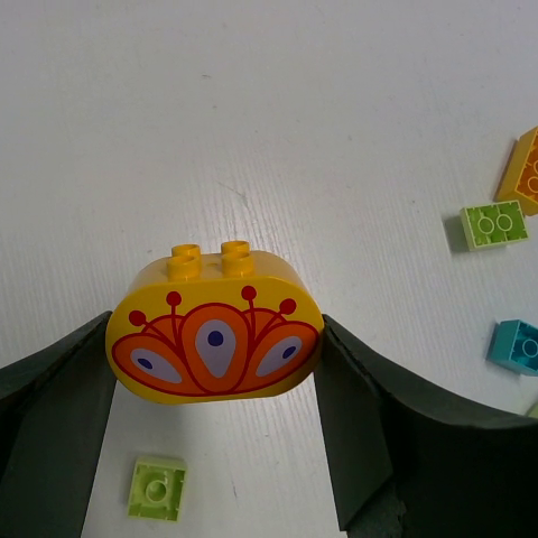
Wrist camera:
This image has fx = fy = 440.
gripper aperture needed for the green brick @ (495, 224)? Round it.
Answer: 0.03 metres
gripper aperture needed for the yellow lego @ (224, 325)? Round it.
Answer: 0.06 metres
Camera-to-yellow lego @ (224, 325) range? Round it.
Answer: 0.12 metres
